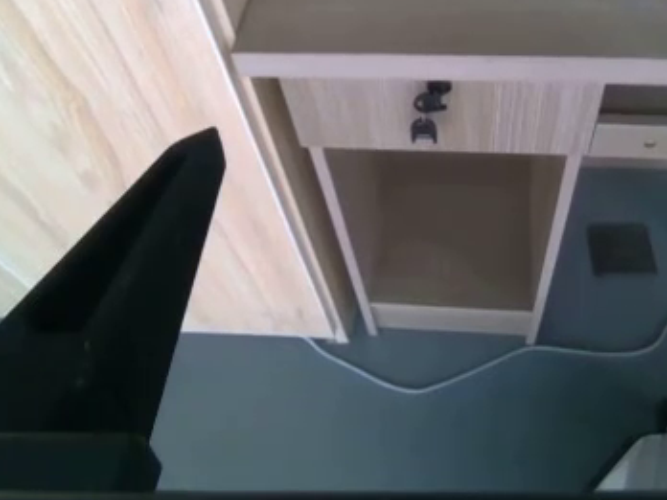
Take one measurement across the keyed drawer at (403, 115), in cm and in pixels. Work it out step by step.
Physical size ≈ 28.6 cm
Endpoints: (291, 114), (592, 119)
Size in pixels = sqrt((592 - 291)^2 + (119 - 114)^2) = 301 px
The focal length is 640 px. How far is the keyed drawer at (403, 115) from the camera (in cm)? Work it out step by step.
Distance from the camera = focal length * physical size / size in pixels = 640 * 28.6 / 301 = 60.8 cm
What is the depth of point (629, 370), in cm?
107.6
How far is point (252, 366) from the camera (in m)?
1.109
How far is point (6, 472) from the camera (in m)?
0.065
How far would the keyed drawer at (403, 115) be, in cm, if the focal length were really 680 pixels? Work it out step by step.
Distance from the camera = focal length * physical size / size in pixels = 680 * 28.6 / 301 = 64.6 cm
